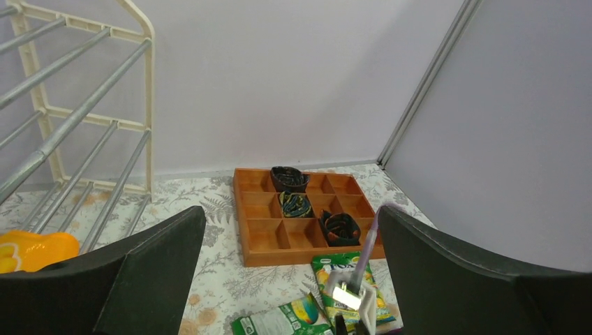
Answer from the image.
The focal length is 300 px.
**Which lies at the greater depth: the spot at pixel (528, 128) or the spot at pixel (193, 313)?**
The spot at pixel (528, 128), it's more distant.

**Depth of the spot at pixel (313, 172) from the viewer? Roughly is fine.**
844 millimetres or so.

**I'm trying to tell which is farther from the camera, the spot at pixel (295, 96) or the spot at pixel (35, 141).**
The spot at pixel (295, 96), it's more distant.

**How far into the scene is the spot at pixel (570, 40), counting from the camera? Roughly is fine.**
That's 649 millimetres.

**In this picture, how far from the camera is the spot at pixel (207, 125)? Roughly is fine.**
Estimated at 719 millimetres.

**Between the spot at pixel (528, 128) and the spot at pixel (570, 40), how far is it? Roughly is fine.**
Looks like 197 millimetres.

